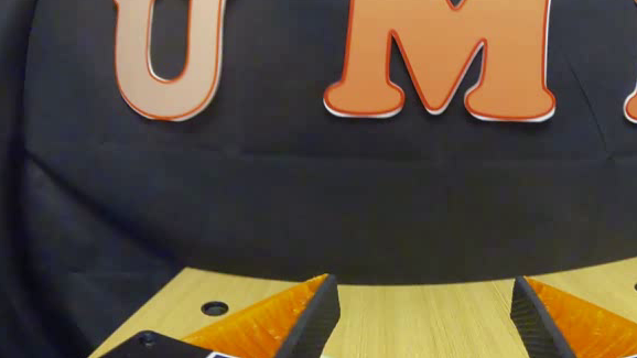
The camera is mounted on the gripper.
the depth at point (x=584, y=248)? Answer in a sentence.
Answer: From the viewpoint of this photo, point (x=584, y=248) is 55 cm away.
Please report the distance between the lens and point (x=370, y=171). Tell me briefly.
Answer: Point (x=370, y=171) is at a depth of 55 cm.
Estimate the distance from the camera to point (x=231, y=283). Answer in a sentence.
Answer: From the look of it, point (x=231, y=283) is 76 cm from the camera.
